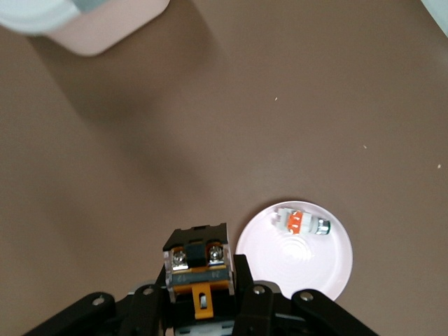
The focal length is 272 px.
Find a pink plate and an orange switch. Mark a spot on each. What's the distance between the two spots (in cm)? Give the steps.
Pink plate: at (308, 269), depth ≈ 44.2 cm
Orange switch: at (197, 263), depth ≈ 11.7 cm
Offset in the image plane ≈ 19.3 cm
Depth offset = 44.2 − 11.7 = 32.5 cm
Distance = √(offset in the image plane² + depth offset²) = √(19.3² + 32.5²) = 37.8 cm
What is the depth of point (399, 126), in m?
0.445
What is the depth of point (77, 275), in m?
0.438
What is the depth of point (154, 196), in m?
0.440
